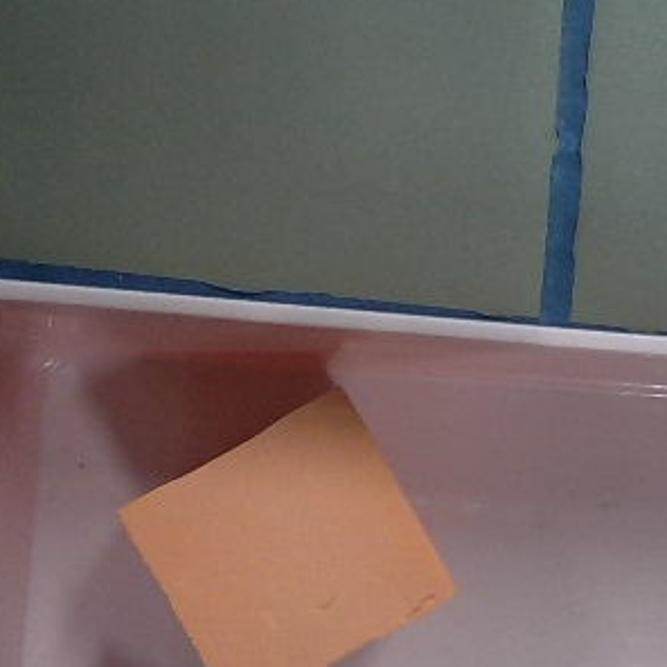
(1) Estimate the orange block at column 289, row 553's real width, not how big it looks in the image.
Options: 6 cm | 4 cm
Solution: 6 cm
(2) Estimate the distance between the camera and the orange block at column 289, row 553.
Options: 14 cm | 26 cm
Solution: 26 cm
